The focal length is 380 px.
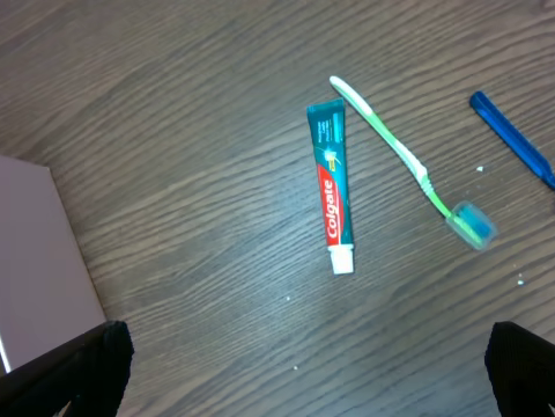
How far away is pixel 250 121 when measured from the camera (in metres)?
0.341

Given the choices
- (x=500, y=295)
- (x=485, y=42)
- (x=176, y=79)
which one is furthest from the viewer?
(x=176, y=79)

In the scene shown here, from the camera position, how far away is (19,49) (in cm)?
39.4

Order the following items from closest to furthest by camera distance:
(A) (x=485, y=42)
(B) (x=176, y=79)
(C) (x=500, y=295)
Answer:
1. (C) (x=500, y=295)
2. (A) (x=485, y=42)
3. (B) (x=176, y=79)

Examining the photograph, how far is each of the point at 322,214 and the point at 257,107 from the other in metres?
0.114

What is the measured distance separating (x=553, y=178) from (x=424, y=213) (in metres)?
0.104

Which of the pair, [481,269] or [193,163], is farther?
[193,163]

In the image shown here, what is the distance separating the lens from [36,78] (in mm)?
387

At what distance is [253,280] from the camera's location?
0.324 m

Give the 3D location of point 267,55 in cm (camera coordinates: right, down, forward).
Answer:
(-0.8, -14.1, 34.4)

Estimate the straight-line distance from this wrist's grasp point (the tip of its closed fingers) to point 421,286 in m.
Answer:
0.234

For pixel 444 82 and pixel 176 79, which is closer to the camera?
pixel 444 82

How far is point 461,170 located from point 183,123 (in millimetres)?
250

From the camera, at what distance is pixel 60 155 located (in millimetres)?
372

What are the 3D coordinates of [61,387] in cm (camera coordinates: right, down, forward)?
(-4.2, 3.5, 7.5)

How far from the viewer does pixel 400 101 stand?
1.041 ft

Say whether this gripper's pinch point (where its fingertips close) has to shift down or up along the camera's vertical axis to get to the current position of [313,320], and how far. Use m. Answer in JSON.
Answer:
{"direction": "down", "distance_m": 0.058}

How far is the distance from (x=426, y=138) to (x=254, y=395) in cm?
25.9

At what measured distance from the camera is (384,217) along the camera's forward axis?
0.310m

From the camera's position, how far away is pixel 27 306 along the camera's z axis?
0.894 feet

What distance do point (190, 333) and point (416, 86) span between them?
0.290m

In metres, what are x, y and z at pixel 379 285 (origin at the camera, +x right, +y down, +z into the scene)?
(0.085, 0.063, 0.304)

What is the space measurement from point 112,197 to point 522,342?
1.147 ft

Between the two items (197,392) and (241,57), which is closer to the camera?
(197,392)

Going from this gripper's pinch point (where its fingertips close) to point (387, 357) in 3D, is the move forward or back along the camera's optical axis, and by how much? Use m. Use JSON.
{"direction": "forward", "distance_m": 0.203}

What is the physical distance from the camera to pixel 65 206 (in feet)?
1.197

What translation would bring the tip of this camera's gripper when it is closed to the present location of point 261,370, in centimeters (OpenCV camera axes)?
(-1.9, 10.0, 22.0)
